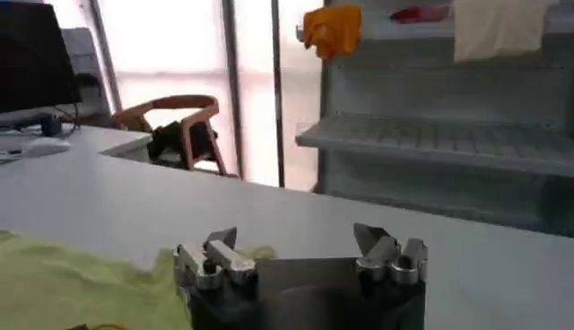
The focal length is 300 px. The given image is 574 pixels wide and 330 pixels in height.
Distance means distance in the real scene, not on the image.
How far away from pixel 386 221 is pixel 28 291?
46.2cm

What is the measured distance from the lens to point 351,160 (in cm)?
140.4

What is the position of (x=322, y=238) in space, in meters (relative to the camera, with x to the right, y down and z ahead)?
(0.044, 0.095, 0.412)

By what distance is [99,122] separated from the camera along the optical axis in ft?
7.832

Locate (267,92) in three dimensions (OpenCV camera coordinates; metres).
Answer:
(-0.136, -0.462, 1.767)

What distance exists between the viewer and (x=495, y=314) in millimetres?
290

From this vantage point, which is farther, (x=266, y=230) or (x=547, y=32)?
(x=547, y=32)

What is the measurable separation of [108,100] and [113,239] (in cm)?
246.1

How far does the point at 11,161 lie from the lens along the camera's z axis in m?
0.764

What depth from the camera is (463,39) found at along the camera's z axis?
0.788 meters

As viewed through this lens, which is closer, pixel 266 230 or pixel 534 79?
pixel 266 230

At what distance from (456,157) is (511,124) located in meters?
0.421

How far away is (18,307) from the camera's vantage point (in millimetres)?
316

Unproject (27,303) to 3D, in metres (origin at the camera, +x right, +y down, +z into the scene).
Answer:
(-0.287, 0.145, 0.321)

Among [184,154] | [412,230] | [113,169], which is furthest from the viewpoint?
[184,154]

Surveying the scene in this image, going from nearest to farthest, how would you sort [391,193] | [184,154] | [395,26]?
1. [395,26]
2. [391,193]
3. [184,154]

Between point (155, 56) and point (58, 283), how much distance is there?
6.824 feet

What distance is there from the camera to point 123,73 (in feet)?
7.480

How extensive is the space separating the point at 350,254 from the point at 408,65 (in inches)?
41.11

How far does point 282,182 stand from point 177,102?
4.142 ft

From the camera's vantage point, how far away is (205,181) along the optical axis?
1.985ft

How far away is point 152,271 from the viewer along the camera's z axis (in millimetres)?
363

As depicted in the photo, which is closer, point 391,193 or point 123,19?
point 391,193
